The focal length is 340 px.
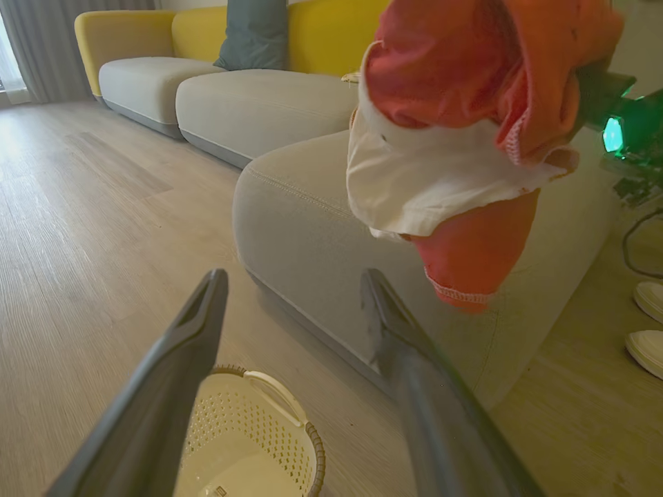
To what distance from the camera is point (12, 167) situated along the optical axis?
55.78 inches

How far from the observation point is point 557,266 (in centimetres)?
46.5

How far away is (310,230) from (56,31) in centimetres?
333.3

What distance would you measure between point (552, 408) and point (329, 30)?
1.596 metres

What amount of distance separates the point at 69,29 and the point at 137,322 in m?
3.105

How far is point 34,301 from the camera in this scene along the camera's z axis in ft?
2.491

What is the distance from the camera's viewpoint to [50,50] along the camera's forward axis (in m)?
2.422

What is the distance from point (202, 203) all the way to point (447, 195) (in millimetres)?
1149

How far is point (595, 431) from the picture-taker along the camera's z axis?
0.618 metres

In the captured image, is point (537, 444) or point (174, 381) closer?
point (174, 381)

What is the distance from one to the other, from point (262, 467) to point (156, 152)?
1.598 meters

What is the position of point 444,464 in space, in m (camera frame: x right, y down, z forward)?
(0.019, 0.038, 0.061)

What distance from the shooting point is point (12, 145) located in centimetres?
166.5

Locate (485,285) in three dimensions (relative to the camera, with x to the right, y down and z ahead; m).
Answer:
(0.107, 0.026, 0.245)

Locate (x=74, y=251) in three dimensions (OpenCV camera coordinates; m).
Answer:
(-0.758, 0.010, 0.928)

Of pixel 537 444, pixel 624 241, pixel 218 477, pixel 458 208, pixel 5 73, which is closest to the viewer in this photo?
pixel 458 208

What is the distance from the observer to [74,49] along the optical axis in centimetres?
252.9

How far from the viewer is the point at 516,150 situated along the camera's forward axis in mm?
167

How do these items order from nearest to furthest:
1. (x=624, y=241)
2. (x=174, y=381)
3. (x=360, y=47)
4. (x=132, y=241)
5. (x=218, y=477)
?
(x=174, y=381), (x=218, y=477), (x=132, y=241), (x=624, y=241), (x=360, y=47)

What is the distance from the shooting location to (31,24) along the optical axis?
228.1cm

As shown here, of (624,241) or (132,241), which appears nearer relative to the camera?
(132,241)

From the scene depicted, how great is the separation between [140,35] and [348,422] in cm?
280.9

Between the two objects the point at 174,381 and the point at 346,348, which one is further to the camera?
the point at 346,348
